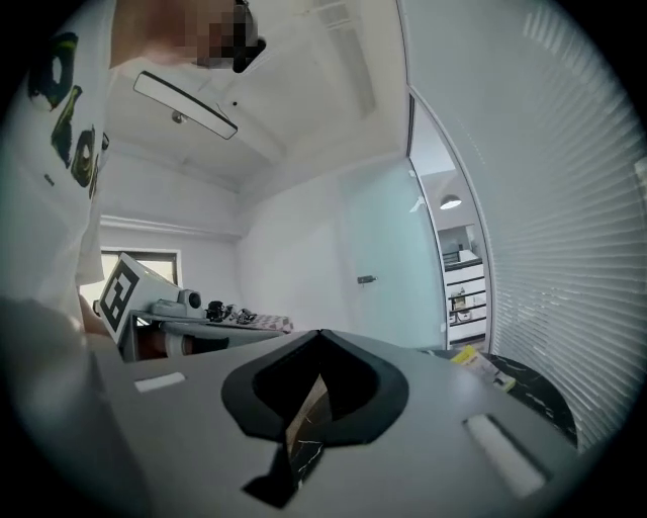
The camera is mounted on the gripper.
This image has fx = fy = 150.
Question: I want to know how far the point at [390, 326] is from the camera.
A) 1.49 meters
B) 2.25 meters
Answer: A

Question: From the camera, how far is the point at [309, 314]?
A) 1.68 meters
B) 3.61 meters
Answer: A

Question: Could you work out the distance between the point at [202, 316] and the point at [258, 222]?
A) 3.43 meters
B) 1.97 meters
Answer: B

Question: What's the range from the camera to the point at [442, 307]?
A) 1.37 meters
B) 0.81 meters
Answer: A

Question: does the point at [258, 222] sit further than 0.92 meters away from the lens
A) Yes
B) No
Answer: A

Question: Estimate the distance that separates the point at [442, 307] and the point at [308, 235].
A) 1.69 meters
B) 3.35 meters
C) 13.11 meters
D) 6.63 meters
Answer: A

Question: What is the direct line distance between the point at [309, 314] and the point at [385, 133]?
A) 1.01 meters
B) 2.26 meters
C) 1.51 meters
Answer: B

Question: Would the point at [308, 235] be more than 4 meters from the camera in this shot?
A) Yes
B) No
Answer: B

